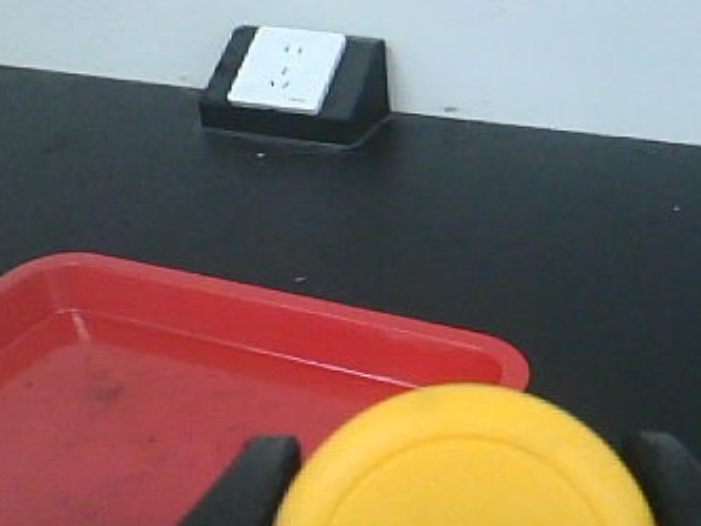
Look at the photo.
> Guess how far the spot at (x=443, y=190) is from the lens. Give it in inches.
32 in
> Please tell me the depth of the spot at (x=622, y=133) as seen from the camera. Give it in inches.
35 in
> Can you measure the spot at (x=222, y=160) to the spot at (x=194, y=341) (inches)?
11 in
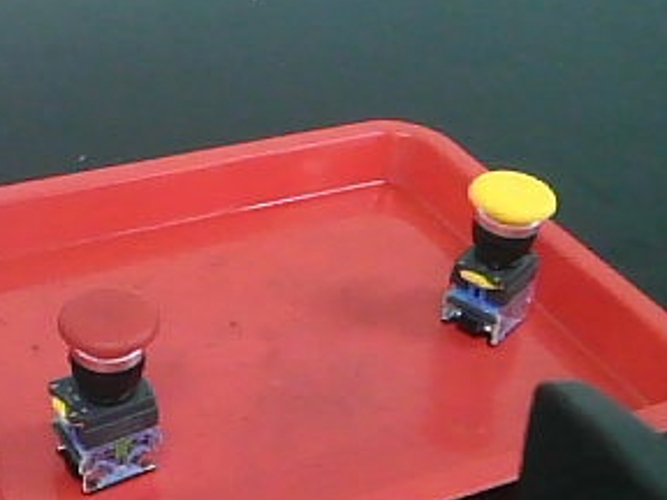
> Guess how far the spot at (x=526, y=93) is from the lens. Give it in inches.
32 in
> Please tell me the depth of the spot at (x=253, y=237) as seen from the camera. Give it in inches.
24 in
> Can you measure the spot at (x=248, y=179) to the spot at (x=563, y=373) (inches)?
8 in
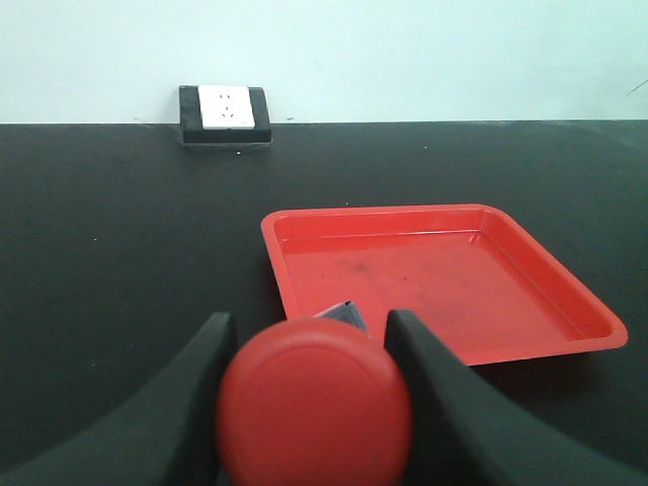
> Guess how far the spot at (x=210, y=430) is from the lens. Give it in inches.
3 in
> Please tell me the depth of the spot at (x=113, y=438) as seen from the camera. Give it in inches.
3 in
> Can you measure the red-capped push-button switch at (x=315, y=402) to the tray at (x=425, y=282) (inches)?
19 in
